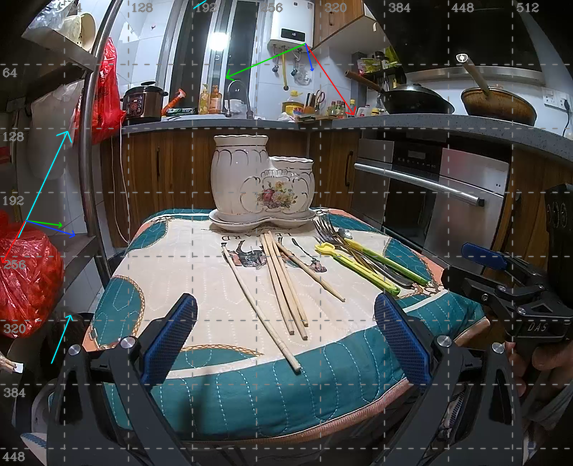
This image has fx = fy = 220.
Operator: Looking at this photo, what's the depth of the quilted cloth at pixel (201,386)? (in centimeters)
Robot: 10.8
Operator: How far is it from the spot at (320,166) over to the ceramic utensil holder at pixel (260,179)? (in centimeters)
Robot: 85.6
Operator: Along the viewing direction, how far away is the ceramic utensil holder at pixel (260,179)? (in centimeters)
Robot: 31.7
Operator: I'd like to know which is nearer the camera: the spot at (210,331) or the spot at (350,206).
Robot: spot at (210,331)
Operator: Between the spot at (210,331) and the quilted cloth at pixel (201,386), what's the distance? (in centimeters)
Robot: 5.0
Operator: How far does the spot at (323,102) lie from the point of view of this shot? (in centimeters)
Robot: 142.2
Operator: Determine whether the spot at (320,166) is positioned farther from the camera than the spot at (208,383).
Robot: Yes.
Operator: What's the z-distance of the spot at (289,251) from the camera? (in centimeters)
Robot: 29.2
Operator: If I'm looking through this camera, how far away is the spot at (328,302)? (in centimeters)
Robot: 19.5
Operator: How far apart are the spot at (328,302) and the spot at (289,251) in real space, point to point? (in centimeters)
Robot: 11.0
